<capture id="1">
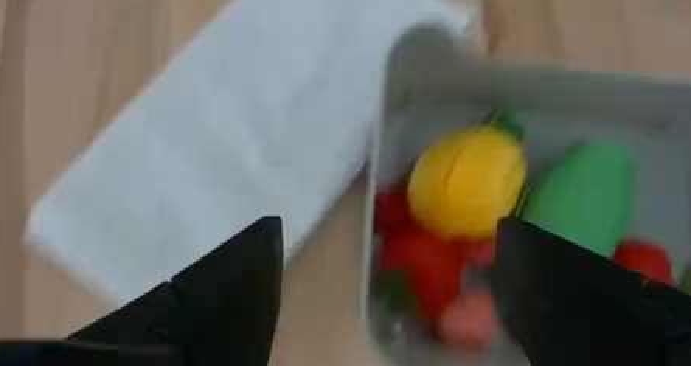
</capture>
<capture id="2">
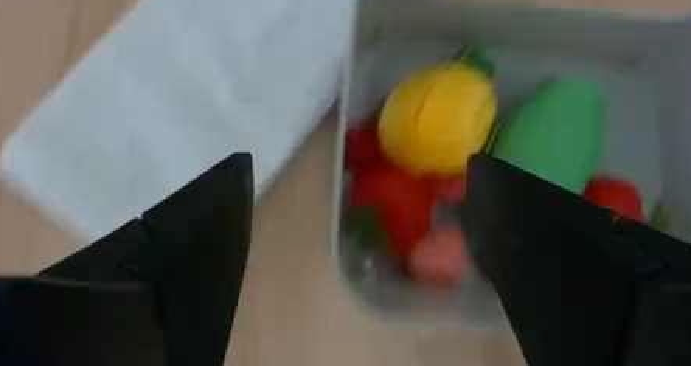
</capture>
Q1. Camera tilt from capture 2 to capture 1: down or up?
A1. up

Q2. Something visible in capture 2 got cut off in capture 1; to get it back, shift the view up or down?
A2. down

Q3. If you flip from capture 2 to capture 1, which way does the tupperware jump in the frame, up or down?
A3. down

